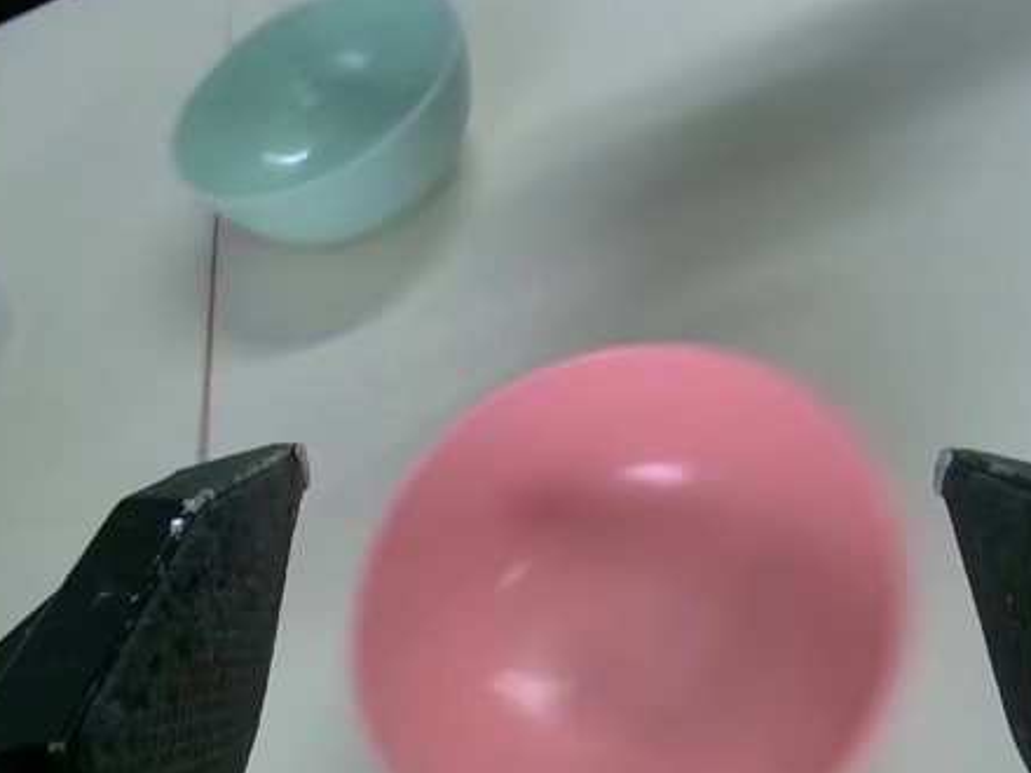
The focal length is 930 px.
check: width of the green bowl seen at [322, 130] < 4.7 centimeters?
Nope.
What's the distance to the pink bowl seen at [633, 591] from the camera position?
23.5 centimeters.
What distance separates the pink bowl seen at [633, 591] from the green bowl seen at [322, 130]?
24.1 centimeters.
